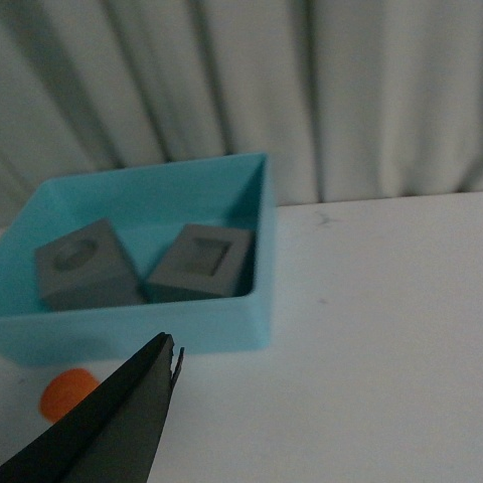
(1) How far forward until the jaws are level with the square-recess cube at (206, 261), in inches? Digits only.
Solution: 10.9
(2) Compared with the jaws, is the square-recess cube at (206, 261) on the left or the right?
Solution: left
